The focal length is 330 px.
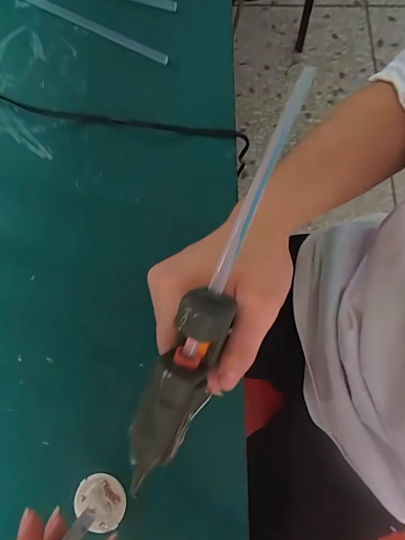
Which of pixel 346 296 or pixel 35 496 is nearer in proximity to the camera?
pixel 35 496

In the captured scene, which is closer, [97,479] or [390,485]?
[97,479]

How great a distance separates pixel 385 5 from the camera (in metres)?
1.36

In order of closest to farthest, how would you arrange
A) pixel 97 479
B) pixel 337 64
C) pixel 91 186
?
pixel 97 479, pixel 91 186, pixel 337 64

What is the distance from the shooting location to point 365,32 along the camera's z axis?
1.31 metres

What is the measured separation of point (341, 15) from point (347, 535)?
1.59m

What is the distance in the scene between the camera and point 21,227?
0.961 ft

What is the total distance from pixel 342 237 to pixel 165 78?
0.26 meters

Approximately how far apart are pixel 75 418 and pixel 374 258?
0.31 meters

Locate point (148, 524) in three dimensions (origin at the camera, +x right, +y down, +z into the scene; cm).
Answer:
(-4.2, 19.9, 25.0)

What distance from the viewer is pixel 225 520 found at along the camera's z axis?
0.26 m

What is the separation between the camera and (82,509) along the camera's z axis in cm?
22.7

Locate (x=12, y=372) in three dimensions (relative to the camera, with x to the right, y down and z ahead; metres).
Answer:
(-0.157, 0.085, 0.261)

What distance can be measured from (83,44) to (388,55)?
4.418 feet

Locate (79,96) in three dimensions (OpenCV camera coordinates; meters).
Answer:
(-0.121, -0.170, 0.325)

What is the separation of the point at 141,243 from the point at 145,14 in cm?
24.8

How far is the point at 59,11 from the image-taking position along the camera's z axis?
1.143 feet

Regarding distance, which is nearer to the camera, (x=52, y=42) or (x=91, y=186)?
(x=91, y=186)

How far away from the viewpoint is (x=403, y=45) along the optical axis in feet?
4.30

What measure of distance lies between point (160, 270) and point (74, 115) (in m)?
0.20

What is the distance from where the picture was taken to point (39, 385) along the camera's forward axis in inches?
10.25

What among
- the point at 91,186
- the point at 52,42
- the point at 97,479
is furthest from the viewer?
the point at 52,42

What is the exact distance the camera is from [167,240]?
301 millimetres
